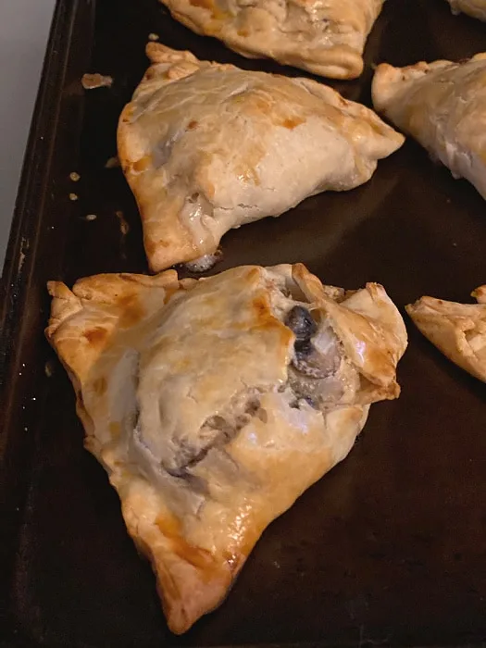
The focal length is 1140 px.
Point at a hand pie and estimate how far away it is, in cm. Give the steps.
Pixel: (218, 404)
Edge pixels: (127, 526), (318, 281)
Size in pixels = √((318 - 127)² + (526 - 281)²) = 311 px
Physical size ≈ 10.5 cm
Depth = focal length × physical size / size in pixels = 1140 × 10.5 / 311 = 38.5 cm
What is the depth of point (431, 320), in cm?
43.0
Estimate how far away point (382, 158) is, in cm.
49.5
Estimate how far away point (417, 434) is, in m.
0.413
